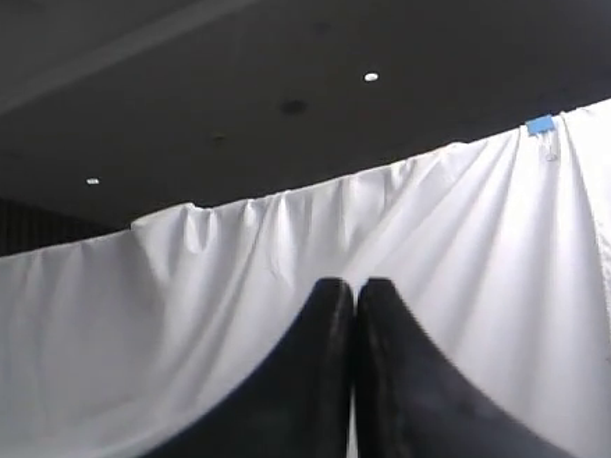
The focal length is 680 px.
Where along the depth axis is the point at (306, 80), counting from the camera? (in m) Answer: I'd say 3.819 m.
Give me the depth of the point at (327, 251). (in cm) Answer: Somewhere near 146.9 cm.
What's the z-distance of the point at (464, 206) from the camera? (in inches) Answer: 54.1 in.
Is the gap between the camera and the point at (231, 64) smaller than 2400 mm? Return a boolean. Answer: false
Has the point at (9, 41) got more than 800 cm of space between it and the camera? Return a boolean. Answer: false
